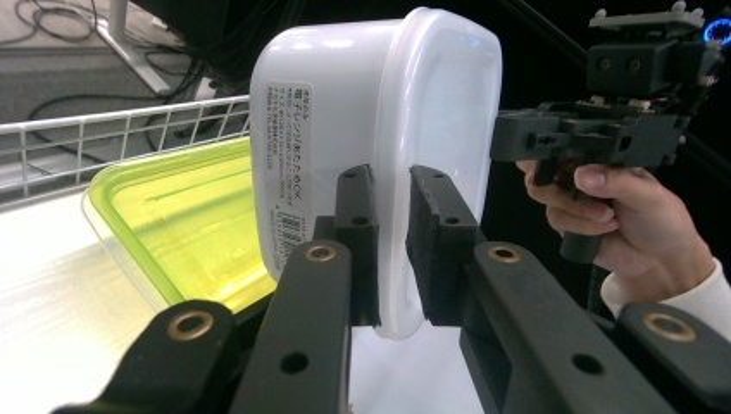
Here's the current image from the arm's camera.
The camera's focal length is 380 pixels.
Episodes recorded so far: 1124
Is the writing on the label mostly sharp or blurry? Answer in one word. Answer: Blurry
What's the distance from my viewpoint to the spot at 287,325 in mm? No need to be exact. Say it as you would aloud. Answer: fifty-eight millimetres
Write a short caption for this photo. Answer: A gripper grasps a lidded plastic container while a hand holds another device nearby.
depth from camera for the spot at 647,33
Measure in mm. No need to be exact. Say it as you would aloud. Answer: two hundred forty-one millimetres
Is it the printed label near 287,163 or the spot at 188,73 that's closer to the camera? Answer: the printed label near 287,163
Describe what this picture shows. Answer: Black gripper jaws hold a white plastic container above a pale surface, with a yellow-green container to the left and a person's hand holding a black device on the right.
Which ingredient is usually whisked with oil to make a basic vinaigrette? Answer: Vinegar
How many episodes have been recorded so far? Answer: 1124 episodes
